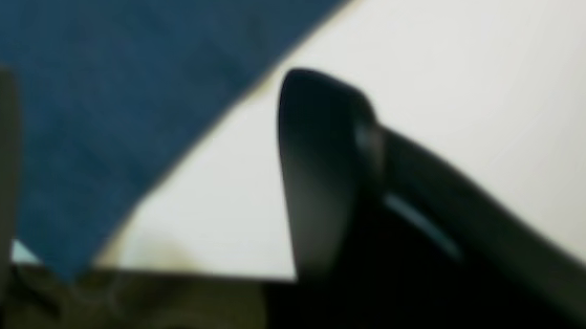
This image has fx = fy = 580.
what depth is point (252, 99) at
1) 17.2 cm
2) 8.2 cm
1)
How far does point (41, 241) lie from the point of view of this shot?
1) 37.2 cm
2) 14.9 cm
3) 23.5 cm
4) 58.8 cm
2)
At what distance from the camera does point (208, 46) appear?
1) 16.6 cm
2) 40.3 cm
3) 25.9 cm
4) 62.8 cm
1)
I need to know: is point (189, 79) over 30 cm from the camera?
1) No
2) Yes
1)
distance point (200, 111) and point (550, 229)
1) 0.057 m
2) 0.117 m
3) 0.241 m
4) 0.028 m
2)
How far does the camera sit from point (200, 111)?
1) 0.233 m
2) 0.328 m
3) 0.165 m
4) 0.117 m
3)
